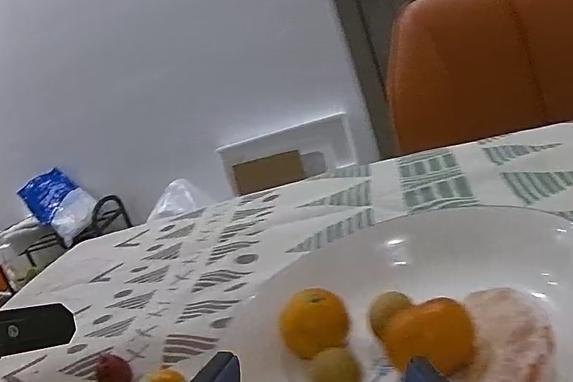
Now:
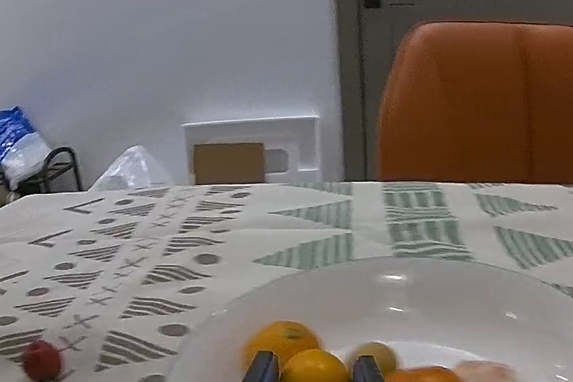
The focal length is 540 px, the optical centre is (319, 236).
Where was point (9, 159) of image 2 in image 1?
[59, 218]
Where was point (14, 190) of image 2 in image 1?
[70, 246]
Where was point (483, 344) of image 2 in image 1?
[490, 275]
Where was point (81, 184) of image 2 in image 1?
[132, 225]
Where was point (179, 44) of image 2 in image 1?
[195, 74]
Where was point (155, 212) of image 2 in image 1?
[196, 230]
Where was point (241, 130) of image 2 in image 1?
[273, 142]
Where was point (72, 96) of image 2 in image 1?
[105, 146]
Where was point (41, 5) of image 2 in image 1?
[55, 67]
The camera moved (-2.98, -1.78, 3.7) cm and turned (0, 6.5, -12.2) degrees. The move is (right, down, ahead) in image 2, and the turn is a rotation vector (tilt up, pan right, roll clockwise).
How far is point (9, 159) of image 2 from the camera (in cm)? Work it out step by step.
In image 1: (59, 218)
Lens distortion: too large to triangulate
Estimated depth ≈ 172.4 cm
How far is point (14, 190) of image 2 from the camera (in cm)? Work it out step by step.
In image 1: (70, 246)
Lens distortion: too large to triangulate
Estimated depth ≈ 183.3 cm
